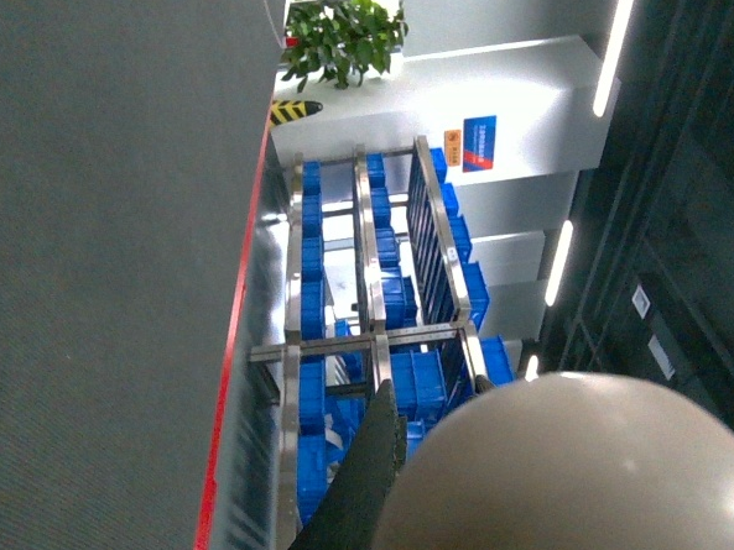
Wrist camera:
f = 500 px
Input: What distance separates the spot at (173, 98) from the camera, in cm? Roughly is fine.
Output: 50
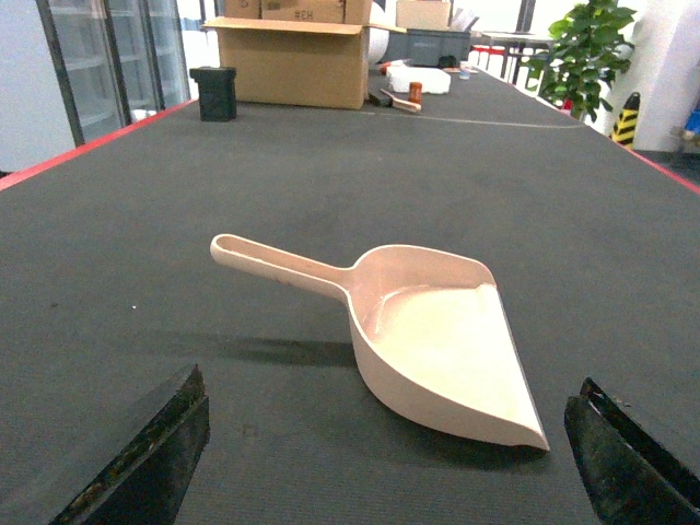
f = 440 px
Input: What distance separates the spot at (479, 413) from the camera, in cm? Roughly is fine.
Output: 32
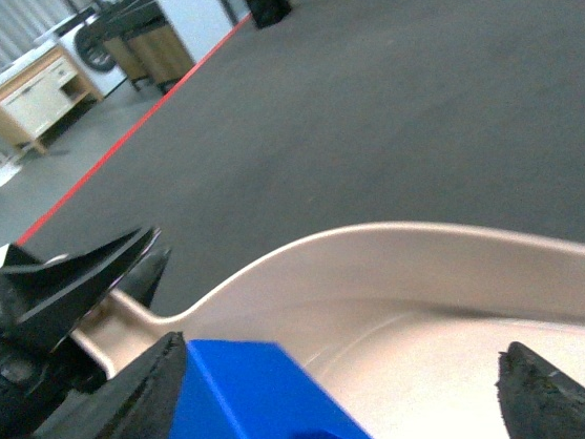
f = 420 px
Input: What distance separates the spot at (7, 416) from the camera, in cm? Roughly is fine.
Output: 19
